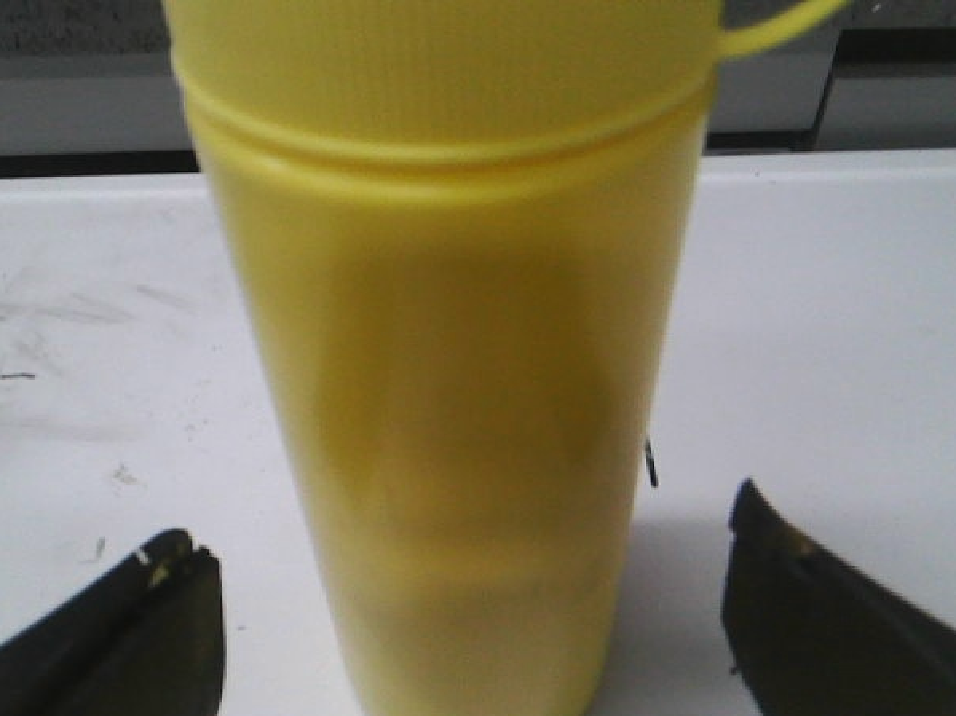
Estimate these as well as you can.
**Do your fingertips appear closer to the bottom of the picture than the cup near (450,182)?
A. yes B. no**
A

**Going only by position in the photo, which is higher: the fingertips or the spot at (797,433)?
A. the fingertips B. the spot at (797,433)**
B

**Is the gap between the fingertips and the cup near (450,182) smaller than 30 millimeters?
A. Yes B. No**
B

